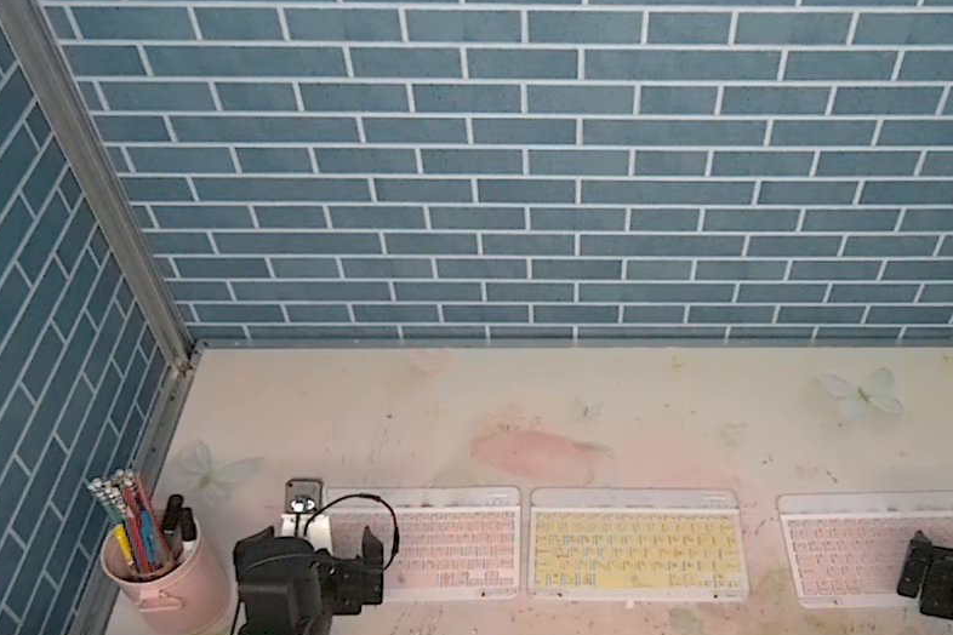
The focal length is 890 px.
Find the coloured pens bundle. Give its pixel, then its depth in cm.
(149, 544), 88.3 cm
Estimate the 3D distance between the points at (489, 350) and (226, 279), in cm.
36.4
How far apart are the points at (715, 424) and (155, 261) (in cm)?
75.7
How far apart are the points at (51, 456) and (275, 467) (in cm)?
24.0
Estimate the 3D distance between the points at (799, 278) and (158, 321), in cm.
86.4
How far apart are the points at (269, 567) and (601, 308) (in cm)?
64.6
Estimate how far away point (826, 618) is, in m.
0.975
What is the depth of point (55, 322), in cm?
98.1
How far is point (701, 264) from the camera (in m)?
1.168
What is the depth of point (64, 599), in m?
0.993
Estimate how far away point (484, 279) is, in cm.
120.1
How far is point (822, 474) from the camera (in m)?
1.102
